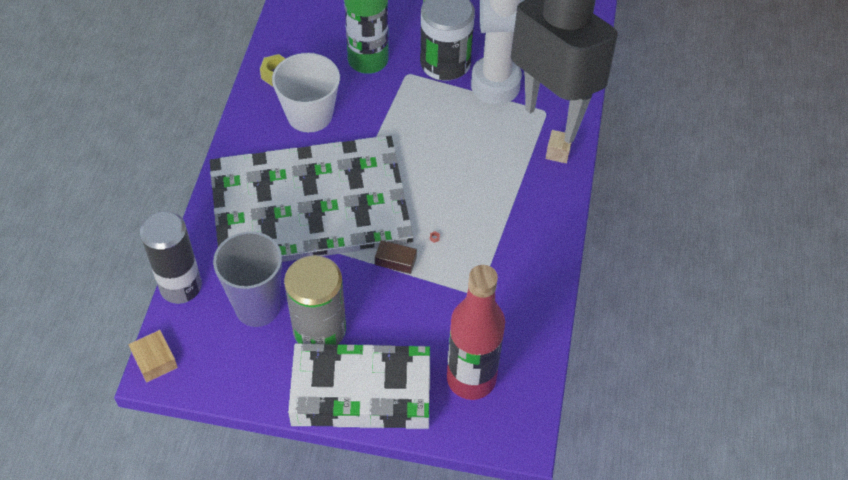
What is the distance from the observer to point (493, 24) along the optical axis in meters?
1.464

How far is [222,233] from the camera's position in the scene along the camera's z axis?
4.734 feet

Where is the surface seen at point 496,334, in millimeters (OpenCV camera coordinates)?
(79, 103, 1220)

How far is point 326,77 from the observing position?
5.086 ft

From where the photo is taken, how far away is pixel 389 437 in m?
1.306

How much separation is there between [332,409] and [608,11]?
0.783 m

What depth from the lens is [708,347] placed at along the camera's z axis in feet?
7.887

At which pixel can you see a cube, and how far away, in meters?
(558, 147), 1.512 meters

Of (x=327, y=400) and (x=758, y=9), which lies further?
(x=758, y=9)

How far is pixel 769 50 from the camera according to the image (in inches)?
113.73

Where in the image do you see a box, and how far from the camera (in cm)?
(360, 386), 129.9 cm

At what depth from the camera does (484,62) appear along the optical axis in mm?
1554

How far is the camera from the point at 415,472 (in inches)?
88.04

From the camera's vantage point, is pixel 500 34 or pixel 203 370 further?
pixel 500 34

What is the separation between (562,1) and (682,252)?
5.357 feet

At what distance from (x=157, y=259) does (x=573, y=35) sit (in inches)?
22.85

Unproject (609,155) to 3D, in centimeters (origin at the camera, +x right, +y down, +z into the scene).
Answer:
(44.6, -20.3, 269.0)

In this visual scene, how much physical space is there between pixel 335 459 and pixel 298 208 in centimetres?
91.9

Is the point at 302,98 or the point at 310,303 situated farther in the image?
the point at 302,98
